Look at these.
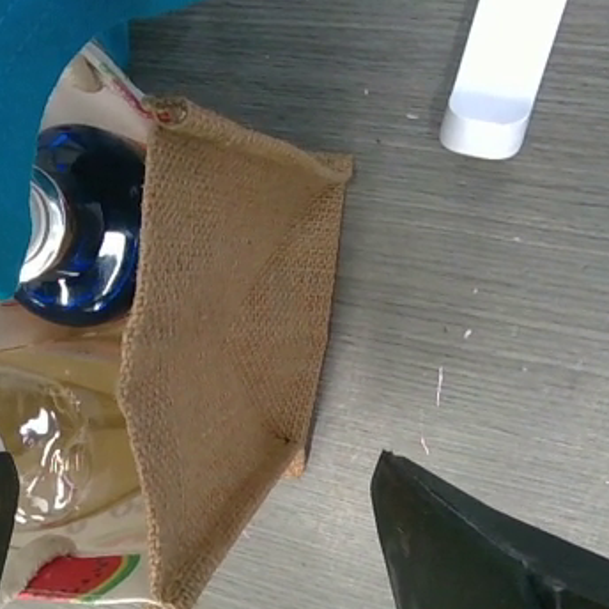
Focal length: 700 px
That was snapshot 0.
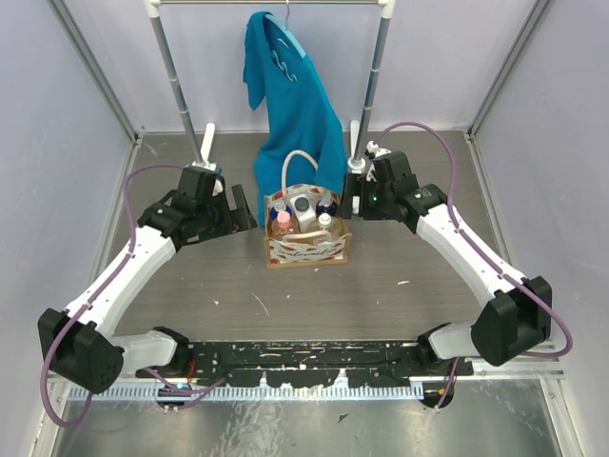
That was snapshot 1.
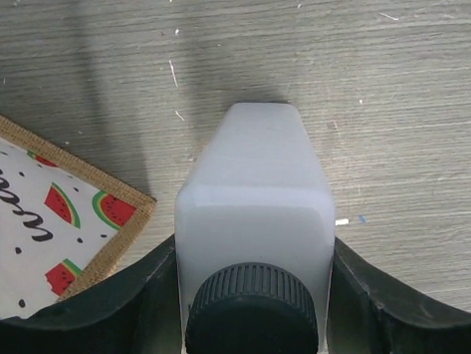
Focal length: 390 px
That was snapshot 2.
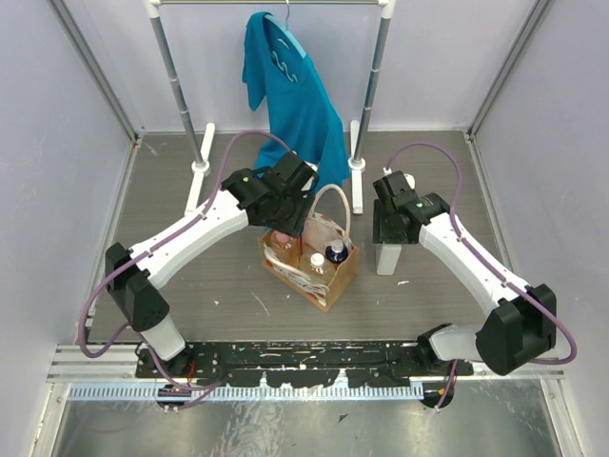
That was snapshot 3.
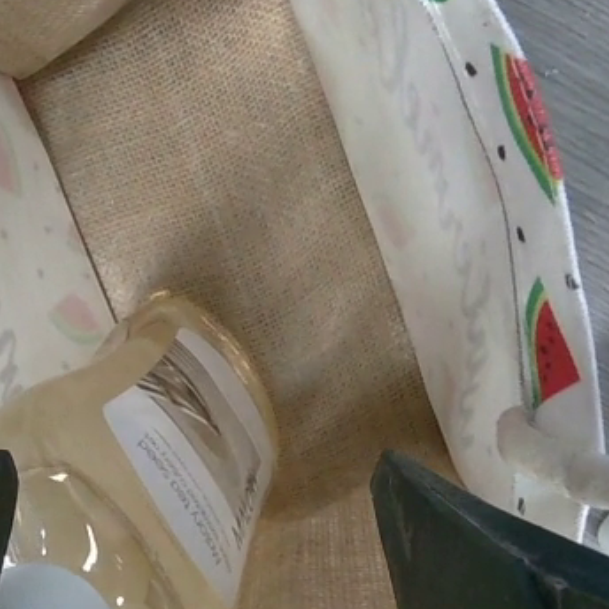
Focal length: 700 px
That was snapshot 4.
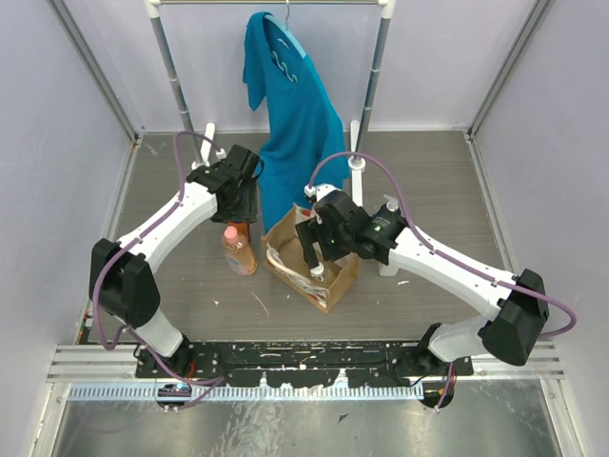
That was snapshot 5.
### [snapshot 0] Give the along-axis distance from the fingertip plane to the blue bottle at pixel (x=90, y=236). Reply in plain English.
2.3 inches more.

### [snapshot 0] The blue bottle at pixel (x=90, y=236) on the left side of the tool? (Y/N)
Y

